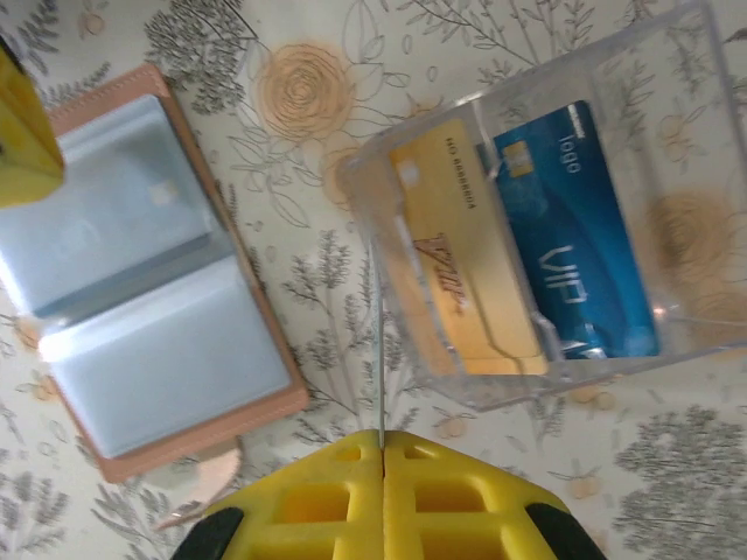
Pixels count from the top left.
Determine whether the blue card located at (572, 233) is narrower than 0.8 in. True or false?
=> false
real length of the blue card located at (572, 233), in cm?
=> approximately 8.3 cm
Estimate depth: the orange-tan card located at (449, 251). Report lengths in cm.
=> approximately 16.6 cm
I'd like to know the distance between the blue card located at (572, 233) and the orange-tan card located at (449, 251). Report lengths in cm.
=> approximately 4.2 cm
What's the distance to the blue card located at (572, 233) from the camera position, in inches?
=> approximately 5.8 in
